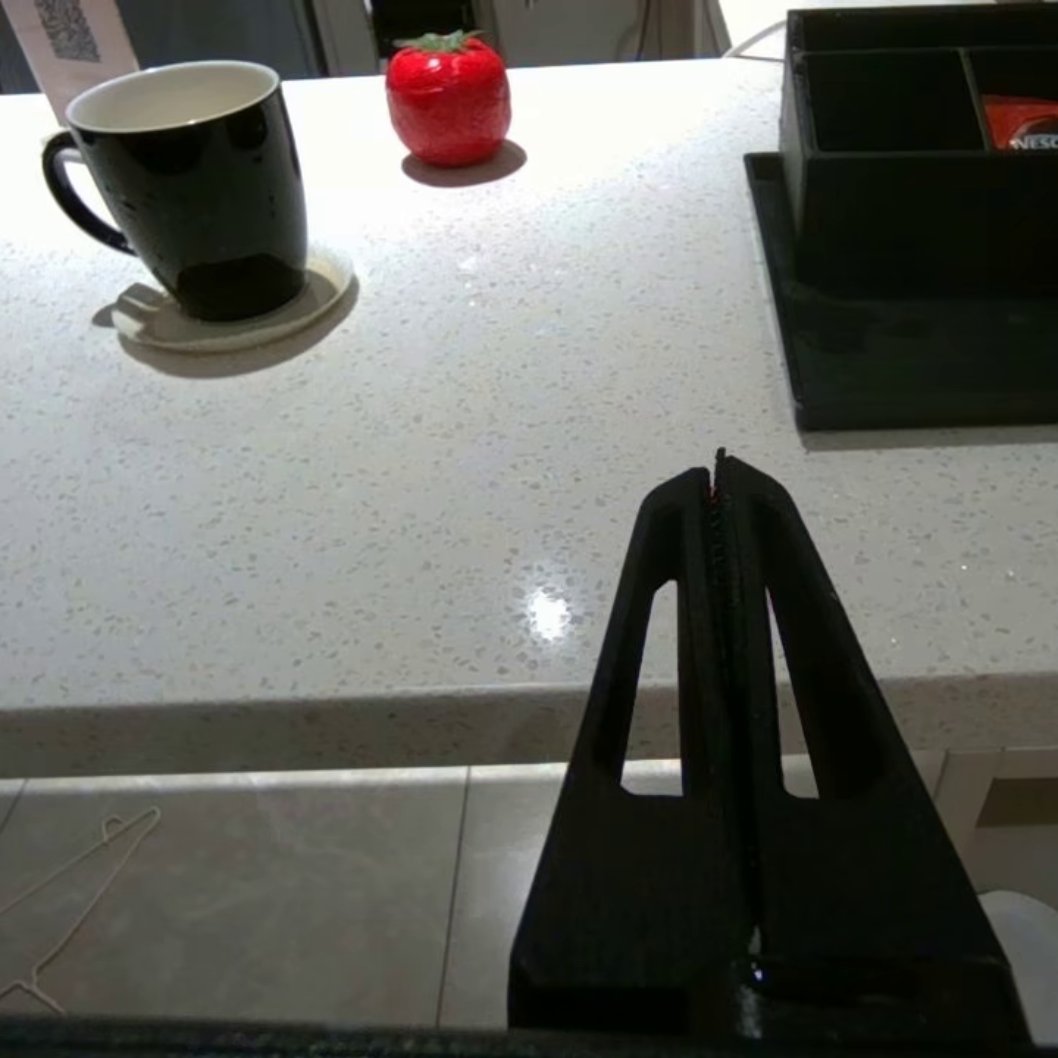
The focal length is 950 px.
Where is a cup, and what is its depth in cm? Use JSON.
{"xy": [180, 134], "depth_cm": 38.0}
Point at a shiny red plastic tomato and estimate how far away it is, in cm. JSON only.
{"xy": [447, 83], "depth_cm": 53.6}
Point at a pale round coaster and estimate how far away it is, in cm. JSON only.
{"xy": [153, 321], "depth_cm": 45.1}
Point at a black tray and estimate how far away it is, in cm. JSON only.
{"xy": [949, 362], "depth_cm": 38.1}
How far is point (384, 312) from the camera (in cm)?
44.6
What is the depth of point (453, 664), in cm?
28.5
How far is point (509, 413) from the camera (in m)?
0.379
